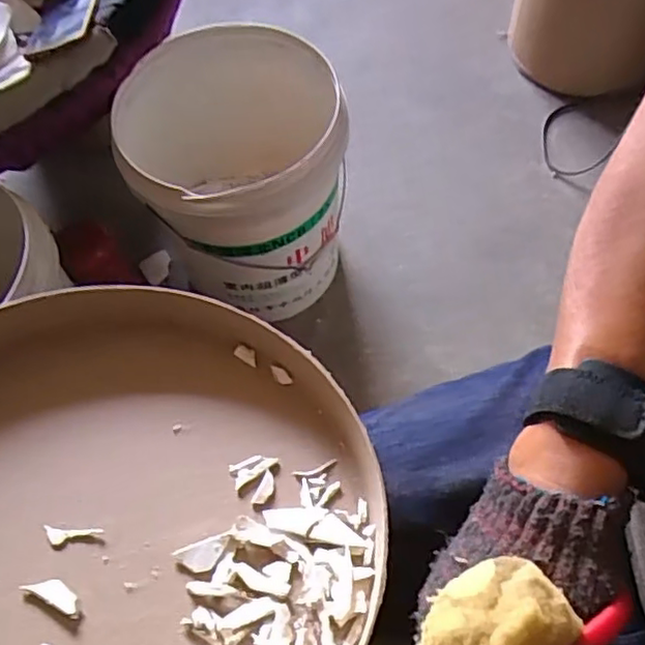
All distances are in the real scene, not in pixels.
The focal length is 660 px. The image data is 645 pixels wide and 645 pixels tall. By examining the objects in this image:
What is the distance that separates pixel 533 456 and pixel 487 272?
78.6cm

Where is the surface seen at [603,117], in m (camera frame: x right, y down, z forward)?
(0.486, -0.355, 1.145)

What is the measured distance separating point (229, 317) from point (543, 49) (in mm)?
881

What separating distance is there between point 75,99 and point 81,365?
0.505m

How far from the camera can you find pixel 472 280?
1048mm

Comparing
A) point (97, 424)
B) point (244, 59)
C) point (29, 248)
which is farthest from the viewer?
point (244, 59)

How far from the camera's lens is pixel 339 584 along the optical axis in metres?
0.364

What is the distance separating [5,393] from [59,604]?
0.136 meters

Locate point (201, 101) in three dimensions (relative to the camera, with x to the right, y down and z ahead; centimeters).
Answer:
(-17.3, -31.6, 94.6)

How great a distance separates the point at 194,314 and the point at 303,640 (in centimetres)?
21.7

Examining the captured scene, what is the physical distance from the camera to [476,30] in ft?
4.139

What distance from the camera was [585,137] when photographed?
1.099 meters

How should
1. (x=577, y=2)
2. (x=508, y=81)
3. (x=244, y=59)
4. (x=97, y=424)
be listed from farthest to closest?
(x=508, y=81) > (x=577, y=2) > (x=244, y=59) > (x=97, y=424)

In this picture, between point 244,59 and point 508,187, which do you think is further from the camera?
point 508,187

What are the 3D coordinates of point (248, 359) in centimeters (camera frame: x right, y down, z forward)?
(-5.1, 2.6, 45.3)

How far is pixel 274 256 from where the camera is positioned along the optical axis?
883mm

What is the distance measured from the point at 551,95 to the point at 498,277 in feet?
1.156

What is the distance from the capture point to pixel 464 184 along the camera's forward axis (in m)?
1.113

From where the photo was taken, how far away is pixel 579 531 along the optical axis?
10.43 inches

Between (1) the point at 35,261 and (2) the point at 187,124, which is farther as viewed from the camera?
(2) the point at 187,124

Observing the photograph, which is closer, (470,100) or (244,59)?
(244,59)

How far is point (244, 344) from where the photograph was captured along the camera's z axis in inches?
18.01

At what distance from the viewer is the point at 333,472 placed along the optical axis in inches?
16.14
